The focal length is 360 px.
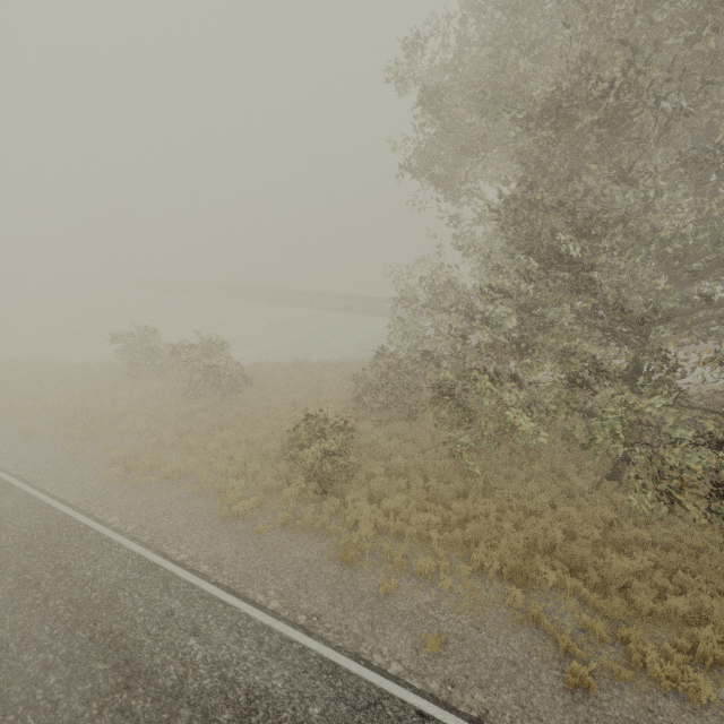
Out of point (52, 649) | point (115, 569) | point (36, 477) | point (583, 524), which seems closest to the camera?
point (52, 649)

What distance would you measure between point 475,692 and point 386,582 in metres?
2.53

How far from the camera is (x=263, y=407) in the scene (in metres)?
17.4

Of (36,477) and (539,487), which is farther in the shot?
(36,477)

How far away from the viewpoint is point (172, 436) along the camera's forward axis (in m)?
15.0

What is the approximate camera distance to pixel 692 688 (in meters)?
6.46

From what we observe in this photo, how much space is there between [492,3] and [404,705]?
15.8 m

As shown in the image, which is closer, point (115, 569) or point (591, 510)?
point (115, 569)

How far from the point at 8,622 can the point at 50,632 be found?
42.3 inches

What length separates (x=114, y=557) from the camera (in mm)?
9281

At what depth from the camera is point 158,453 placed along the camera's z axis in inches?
541

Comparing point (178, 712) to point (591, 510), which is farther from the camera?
point (591, 510)

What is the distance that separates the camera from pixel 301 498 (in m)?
11.4

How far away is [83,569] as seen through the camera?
8.91m

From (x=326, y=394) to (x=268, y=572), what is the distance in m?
9.94

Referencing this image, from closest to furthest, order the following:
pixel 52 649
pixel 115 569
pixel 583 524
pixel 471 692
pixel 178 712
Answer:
pixel 178 712 → pixel 471 692 → pixel 52 649 → pixel 115 569 → pixel 583 524

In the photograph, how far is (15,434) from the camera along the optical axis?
15156 millimetres

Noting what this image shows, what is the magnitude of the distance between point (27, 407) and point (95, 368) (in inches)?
188

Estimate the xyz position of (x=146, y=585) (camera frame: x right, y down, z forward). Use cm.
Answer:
(-507, 526, 852)

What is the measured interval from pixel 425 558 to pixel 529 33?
1295 centimetres

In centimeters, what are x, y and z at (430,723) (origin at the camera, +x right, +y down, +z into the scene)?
(116, 614, 615)

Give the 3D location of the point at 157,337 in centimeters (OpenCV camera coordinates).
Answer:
(-1152, -137, 2042)
